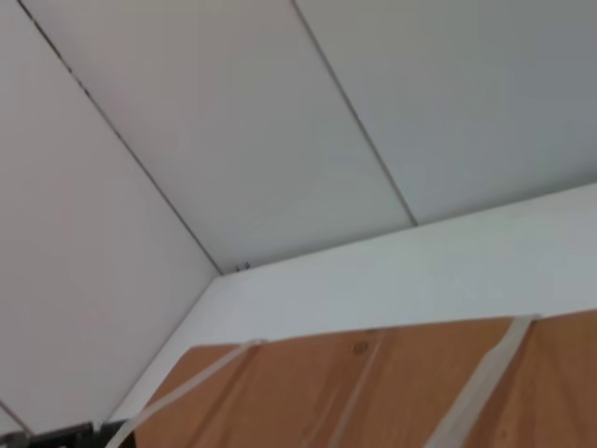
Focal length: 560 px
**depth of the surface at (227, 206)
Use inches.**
Somewhere near 36.2 in.

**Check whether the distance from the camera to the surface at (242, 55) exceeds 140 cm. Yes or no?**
No

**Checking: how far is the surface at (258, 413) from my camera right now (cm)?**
It's roughly 37.8 cm from the lens.

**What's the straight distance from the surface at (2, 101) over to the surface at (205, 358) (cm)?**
52.0 cm

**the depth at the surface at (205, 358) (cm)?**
Estimated at 48.1 cm.

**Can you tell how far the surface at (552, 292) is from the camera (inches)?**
Roughly 19.8 in from the viewpoint.

